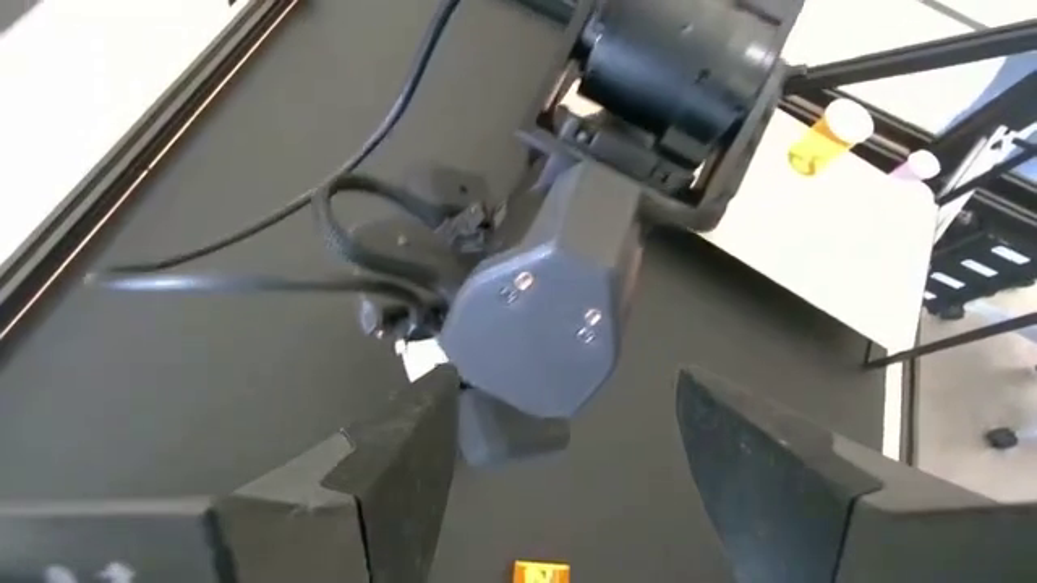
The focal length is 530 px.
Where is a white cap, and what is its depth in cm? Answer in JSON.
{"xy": [848, 119], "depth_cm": 48.5}
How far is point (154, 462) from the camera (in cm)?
36.1
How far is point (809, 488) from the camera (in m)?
0.064
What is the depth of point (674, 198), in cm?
19.2
